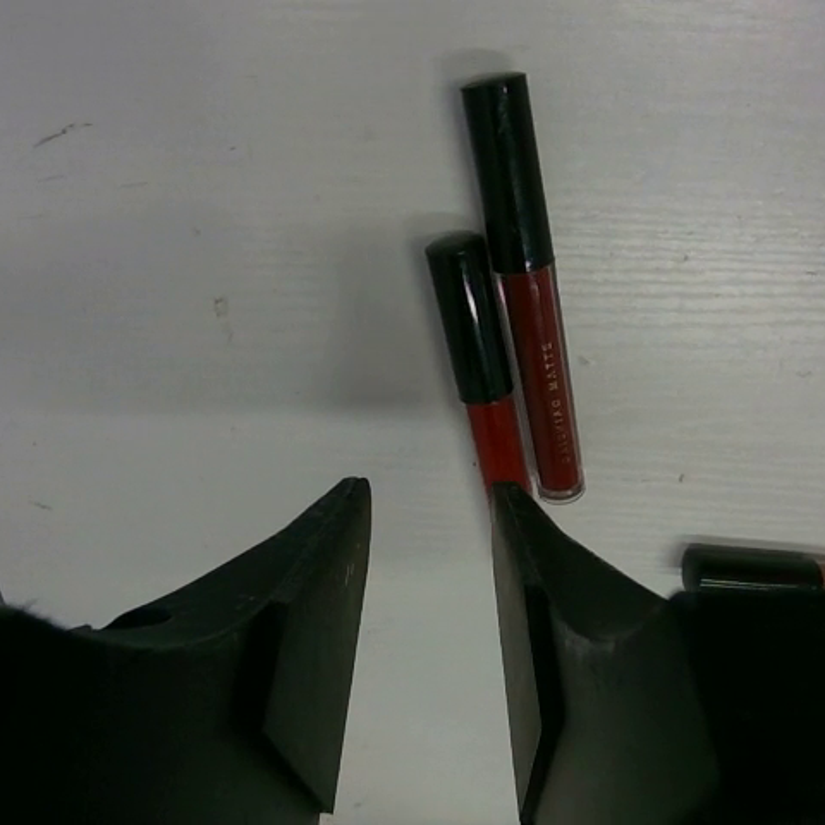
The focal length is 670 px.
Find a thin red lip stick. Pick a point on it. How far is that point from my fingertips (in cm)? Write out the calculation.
Where the fingertips would meet: at (428, 495), depth ≈ 14.9 cm
Thin red lip stick: at (497, 102), depth ≈ 13.0 cm
Forward = object depth - fingertip depth = 13.0 - 14.9 = -1.9 cm
Right of the fingertips ≈ 1.4 cm
Down from the fingertips ≈ -7.9 cm
Straight-line distance = √(forward² + right² + down²) = √((-1.9)² + 1.4² + (-7.9)²) = 8.2 cm
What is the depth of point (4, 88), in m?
0.137
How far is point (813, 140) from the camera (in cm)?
14.2
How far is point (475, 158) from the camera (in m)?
0.138
